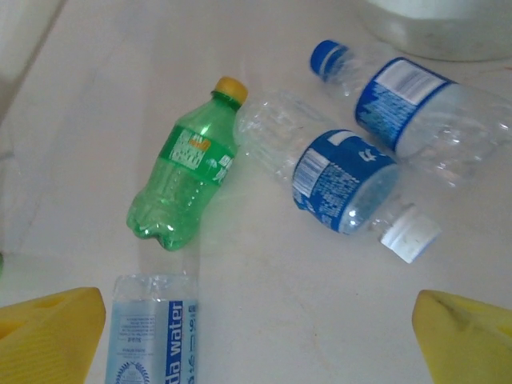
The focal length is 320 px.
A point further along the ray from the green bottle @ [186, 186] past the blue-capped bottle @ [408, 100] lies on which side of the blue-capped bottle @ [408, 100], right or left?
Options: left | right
right
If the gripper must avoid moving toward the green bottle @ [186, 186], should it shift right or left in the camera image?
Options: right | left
right
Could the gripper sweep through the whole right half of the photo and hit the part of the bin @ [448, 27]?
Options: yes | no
yes
